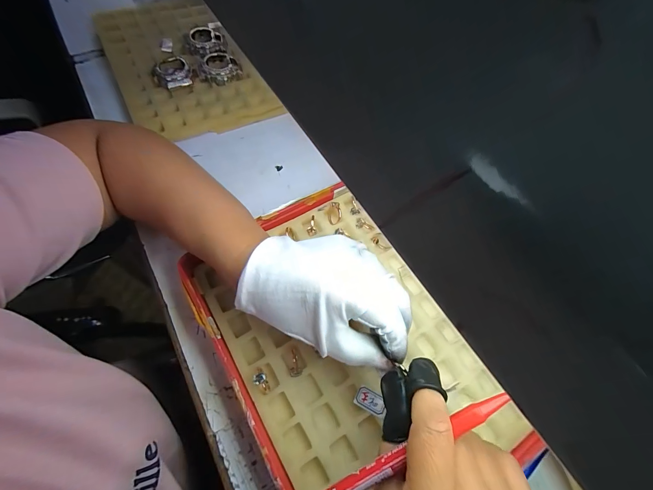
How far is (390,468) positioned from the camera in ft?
0.507

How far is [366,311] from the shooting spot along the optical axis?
0.577 feet

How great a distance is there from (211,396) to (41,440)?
10.3 centimetres

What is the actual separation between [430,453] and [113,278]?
81.4 centimetres

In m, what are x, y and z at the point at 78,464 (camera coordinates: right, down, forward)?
(-0.153, 0.136, 0.184)

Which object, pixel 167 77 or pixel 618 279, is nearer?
pixel 167 77

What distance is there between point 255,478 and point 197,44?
48.3cm

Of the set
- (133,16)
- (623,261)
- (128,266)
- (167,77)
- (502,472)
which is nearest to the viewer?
(502,472)

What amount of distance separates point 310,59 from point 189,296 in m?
0.289

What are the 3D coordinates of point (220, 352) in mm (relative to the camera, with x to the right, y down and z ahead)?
(-81, 83, 230)

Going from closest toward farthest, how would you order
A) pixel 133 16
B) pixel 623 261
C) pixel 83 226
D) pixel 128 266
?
pixel 83 226, pixel 133 16, pixel 623 261, pixel 128 266

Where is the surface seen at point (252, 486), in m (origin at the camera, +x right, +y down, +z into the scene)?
(-0.055, 0.180, 0.223)

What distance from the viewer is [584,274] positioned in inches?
21.35

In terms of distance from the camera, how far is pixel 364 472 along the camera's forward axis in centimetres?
15.8

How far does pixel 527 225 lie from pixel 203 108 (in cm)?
56.8

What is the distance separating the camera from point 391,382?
0.600ft

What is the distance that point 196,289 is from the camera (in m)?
0.253

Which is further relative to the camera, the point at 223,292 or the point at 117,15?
the point at 117,15

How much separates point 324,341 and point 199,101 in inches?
13.29

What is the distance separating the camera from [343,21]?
292mm

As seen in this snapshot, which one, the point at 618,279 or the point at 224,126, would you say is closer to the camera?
the point at 224,126

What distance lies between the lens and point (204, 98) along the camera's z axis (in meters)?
0.369

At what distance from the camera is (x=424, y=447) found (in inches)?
5.47
